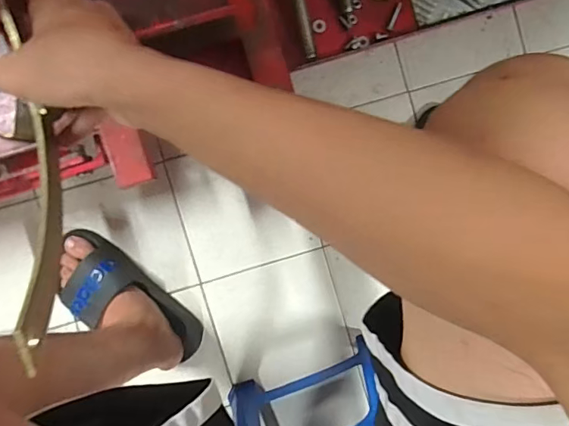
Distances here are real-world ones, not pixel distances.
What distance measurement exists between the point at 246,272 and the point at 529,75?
22.54 inches

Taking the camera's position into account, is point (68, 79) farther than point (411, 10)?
No

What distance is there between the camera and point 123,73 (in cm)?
23.8

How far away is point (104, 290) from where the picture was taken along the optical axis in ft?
2.221

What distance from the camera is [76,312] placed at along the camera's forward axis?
689 mm

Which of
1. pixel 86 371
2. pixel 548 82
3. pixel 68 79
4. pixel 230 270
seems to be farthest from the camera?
pixel 230 270

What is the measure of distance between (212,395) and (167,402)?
0.045 m

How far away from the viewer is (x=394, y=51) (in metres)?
0.693

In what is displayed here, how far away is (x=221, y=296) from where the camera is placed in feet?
2.439

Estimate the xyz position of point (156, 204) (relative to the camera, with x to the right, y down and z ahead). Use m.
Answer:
(-0.197, -0.013, 0.729)

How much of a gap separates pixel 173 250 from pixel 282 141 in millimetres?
562

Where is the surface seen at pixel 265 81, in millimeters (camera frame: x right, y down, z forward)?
(-20, -146, 506)

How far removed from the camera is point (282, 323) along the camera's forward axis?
74.3 centimetres

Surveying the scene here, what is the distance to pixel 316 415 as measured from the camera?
0.757 metres

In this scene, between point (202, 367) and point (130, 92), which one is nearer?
point (130, 92)

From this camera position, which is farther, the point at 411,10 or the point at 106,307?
the point at 106,307

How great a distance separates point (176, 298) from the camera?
0.736 meters

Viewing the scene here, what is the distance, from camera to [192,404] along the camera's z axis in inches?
15.66

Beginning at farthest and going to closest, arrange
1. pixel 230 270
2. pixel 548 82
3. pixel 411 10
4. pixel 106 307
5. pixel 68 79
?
pixel 230 270, pixel 106 307, pixel 411 10, pixel 68 79, pixel 548 82

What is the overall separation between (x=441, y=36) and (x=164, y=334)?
60.2 cm

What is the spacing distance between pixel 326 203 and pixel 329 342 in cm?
56.4

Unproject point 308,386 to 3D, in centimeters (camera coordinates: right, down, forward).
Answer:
(3.9, 27.3, 73.1)

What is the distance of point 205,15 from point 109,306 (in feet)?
1.419
